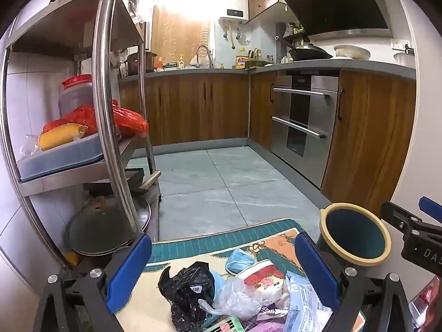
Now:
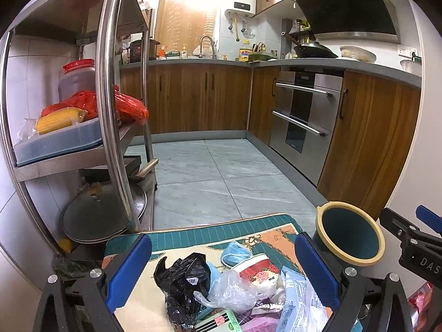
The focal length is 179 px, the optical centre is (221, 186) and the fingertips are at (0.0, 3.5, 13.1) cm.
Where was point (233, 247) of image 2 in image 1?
[237, 254]
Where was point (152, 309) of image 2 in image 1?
[158, 319]
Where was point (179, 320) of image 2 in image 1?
[184, 328]
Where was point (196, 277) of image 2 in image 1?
[200, 285]
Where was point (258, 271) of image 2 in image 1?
[262, 277]
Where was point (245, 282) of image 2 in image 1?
[250, 289]
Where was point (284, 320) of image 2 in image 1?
[289, 324]
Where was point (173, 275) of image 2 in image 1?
[177, 284]
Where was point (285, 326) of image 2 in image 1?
[290, 330]
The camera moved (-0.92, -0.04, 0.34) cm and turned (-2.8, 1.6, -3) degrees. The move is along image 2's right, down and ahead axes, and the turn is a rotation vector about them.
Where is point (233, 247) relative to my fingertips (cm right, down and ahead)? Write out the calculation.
Same point in image 1: (237, 254)
Lens distortion: small
Corrected for the turn = (237, 254) rotated by (2.8, -1.6, 3) degrees = (228, 245)
Disparity in x = 228 − 233 = -5 px, too small to triangulate
Depth by eye ≈ 36.7 cm
Right of the camera ≈ 2.5 cm
Down from the camera ≈ 13.0 cm
From the fingertips = (right, down, depth) − fingertips = (2.5, 13.0, 36.7) − (0.0, 3.5, 13.1) = (2.5, 9.5, 23.6) cm
If I closed now, would that point be between the fingertips? no
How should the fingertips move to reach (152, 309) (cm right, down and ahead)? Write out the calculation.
Same point in image 1: (158, 319)
Lens distortion: too large to triangulate
Depth by eye ≈ 25.7 cm
Right of the camera ≈ -12.9 cm
Down from the camera ≈ 23.0 cm
From the fingertips = (right, down, depth) − fingertips = (-12.9, 23.0, 25.7) − (0.0, 3.5, 13.1) = (-12.9, 19.5, 12.6) cm
If I closed now, would that point be between the fingertips? no
